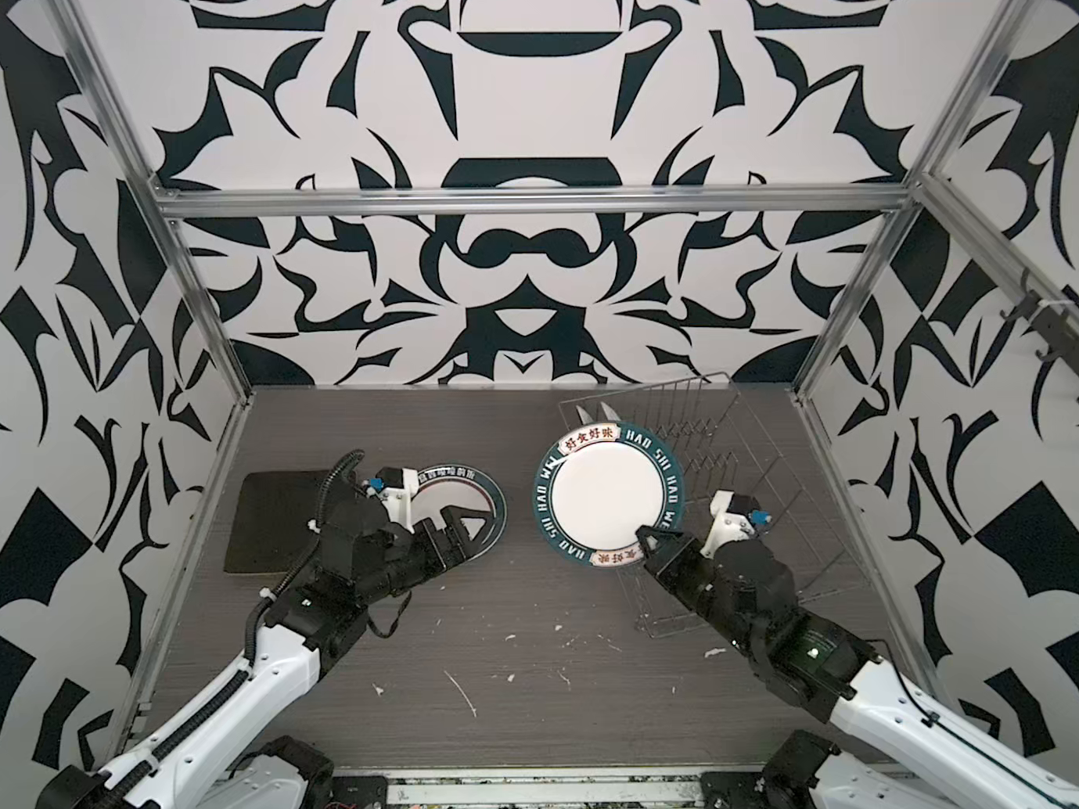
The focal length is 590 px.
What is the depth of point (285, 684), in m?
0.530
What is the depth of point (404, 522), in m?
0.707
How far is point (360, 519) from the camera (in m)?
0.609
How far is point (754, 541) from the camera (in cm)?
58.3
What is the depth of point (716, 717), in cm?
83.4
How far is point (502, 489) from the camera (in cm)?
105.5
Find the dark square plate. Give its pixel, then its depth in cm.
(256, 494), 104.9 cm
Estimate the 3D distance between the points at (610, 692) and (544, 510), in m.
0.288
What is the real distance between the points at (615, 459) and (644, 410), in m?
0.339
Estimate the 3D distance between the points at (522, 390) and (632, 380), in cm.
24.1
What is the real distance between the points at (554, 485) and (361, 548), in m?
0.323
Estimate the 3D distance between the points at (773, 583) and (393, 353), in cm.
89.2
